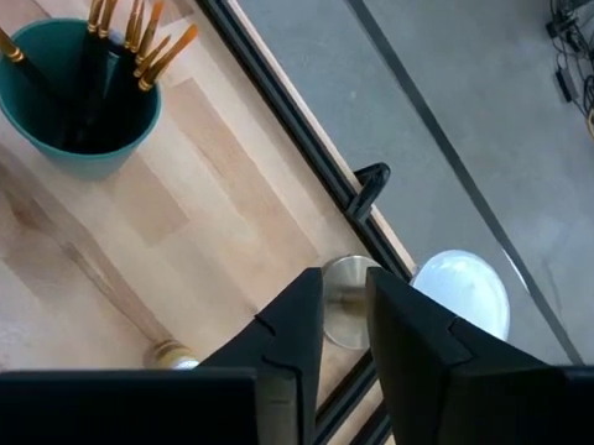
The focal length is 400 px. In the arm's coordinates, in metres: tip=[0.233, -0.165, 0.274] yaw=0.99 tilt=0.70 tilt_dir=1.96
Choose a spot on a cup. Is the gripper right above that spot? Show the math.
Cup: pixel (48, 38)
Going straight down, the gripper lands at: (189, 295)
Gap right in the picture: about -0.110 m
Gap up in the picture: about 0.148 m
Picture right, in the arm's axes = (cos(yaw), sin(yaw)) = (cos(0.99), sin(0.99)) = (0.549, 0.836)
Picture up, in the arm's axes = (-sin(yaw), cos(yaw)) = (-0.836, 0.549)
Move = gap right * picture right + gap up * picture up = -0.110 * (0.549, 0.836) + 0.148 * (-0.836, 0.549) = (-0.184, -0.011) m
Goal = tip + move = (0.233, -0.165) + (-0.184, -0.011) = (0.049, -0.176) m
Length of the move = sqrt((-0.184)^2 + (-0.011)^2) = 0.184 m
Lined up (within 0.02 m)? 0.184 >= 0.02, so no
